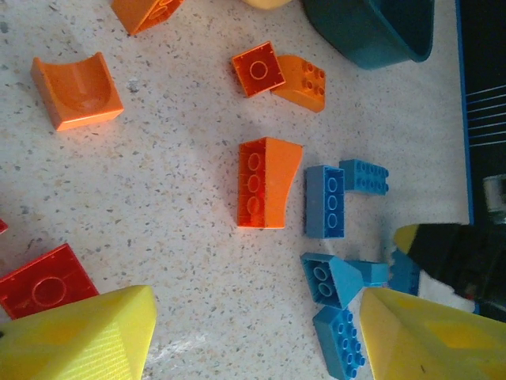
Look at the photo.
the depth at the red lego at [51, 281], in centimetres? Answer: 13.7cm
Edge to edge, how wide is the tall orange wedge-shaped plastic brick at [269, 161], in centimetres? Answer: 4.0cm
How far does the tall orange wedge-shaped plastic brick at [269, 161] lie from the point of view of this shot, in centimetres? Answer: 21.4cm
How far apart, point to point, are the red lego at [51, 281] and the tall orange wedge-shaped plastic brick at [269, 161], in centimetres? Answer: 14.2cm
What is the maximum extent of the tall orange wedge-shaped plastic brick at [269, 161], in centimetres? Answer: 6.2cm
